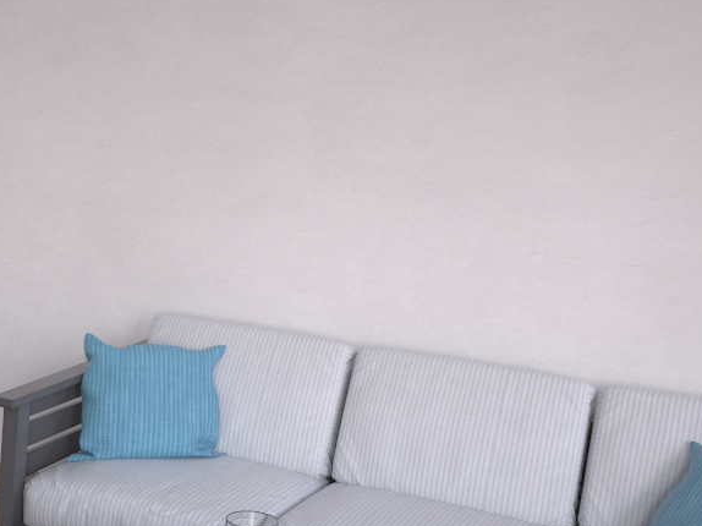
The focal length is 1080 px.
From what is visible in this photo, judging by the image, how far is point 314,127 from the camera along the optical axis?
3.31 meters

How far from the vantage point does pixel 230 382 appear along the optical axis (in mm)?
3158

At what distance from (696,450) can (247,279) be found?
4.64 ft

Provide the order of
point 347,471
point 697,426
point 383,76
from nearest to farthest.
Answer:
1. point 697,426
2. point 347,471
3. point 383,76

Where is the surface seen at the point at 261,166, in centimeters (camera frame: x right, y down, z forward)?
(-28, -30, 338)

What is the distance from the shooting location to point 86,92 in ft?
11.7

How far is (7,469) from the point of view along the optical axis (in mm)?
2787

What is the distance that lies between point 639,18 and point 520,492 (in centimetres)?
129

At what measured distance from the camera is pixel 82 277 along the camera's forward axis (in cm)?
363

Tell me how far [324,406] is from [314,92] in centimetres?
95

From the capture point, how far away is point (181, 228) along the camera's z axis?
3.49m

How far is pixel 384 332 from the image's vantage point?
10.7 feet

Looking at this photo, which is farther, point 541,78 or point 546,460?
point 541,78

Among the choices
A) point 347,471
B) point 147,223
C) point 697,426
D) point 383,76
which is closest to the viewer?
point 697,426

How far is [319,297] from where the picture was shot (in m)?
3.34

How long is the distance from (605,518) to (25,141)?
2243mm

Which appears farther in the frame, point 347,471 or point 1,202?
point 1,202

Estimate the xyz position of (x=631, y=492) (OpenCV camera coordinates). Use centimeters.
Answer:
(69, 57, 276)

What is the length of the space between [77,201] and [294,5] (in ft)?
3.27

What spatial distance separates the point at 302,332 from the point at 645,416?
1.06m

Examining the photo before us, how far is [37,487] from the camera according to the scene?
9.12 feet

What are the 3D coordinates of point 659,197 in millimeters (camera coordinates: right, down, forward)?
(821, -175, 2994)

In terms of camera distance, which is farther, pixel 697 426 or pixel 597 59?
pixel 597 59
